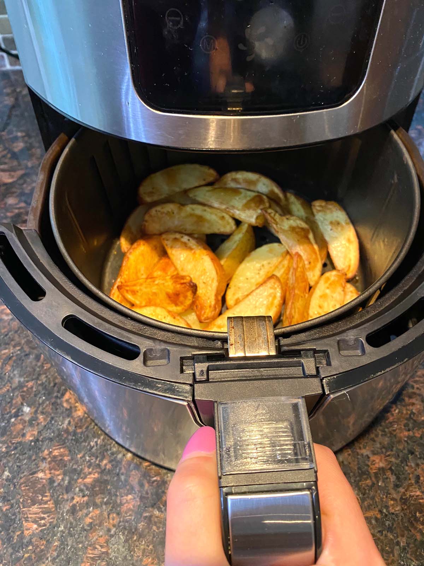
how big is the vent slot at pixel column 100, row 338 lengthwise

It measures roughly 4.1 centimeters.

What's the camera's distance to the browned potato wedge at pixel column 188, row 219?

43.9 centimeters, roughly.

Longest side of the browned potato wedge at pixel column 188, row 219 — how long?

Maybe 6.5 centimeters.

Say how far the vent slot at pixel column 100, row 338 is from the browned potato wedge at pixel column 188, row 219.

Looks like 15.6 centimeters.

